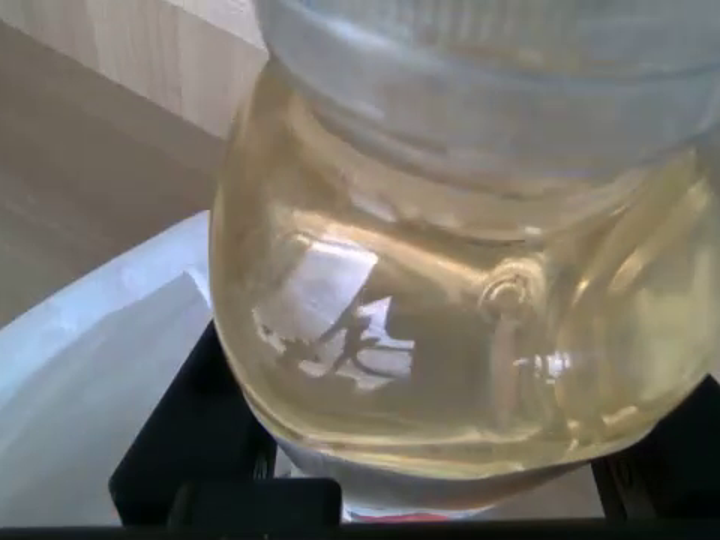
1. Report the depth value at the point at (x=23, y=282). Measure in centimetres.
38.8
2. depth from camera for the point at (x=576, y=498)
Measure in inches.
14.2
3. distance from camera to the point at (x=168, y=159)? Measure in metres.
0.504
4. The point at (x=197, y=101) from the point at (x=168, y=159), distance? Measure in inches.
2.8
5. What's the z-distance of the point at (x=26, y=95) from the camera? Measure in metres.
0.512
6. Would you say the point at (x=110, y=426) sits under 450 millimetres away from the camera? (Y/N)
Y.
